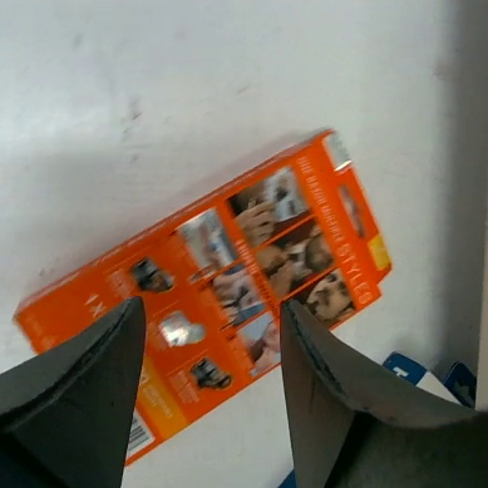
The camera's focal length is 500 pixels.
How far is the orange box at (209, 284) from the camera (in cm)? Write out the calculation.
Actual size: about 10.0 cm
Opposite edges: (169, 215), (262, 374)
Size in the image = sqrt((262 - 169)^2 + (374 - 215)^2) = 184 px
Distance = focal length * actual size / size in the image = 500 * 10.0 / 184 = 27.2 cm
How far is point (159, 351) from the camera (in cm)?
25.2
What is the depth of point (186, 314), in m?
0.25
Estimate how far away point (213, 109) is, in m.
0.27
